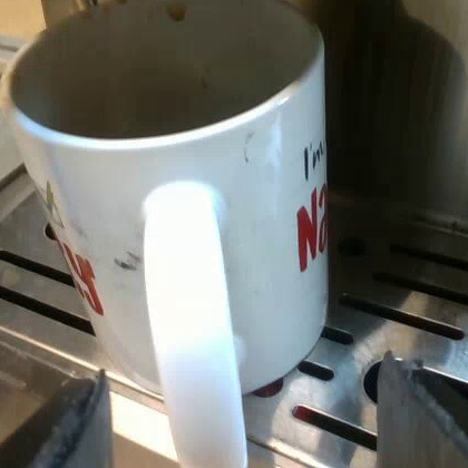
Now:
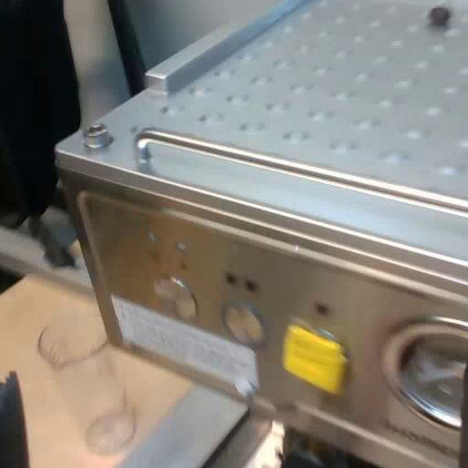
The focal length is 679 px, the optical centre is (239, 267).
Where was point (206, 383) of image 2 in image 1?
out of view
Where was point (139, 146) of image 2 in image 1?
out of view
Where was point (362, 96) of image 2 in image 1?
out of view
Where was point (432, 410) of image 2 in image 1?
out of view
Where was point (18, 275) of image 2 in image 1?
out of view
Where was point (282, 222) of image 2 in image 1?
out of view
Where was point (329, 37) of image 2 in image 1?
out of view
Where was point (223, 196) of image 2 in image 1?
out of view
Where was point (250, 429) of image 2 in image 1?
hidden
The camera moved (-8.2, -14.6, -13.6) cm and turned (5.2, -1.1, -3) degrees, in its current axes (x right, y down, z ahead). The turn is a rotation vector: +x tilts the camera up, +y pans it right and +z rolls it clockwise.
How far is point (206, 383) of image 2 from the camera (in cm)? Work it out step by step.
Match in image 1: out of view, so can't triangulate
Depth by eye: about 28.0 cm
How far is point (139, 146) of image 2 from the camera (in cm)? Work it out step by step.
Match in image 1: out of view, so can't triangulate
Depth by eye: about 23.6 cm
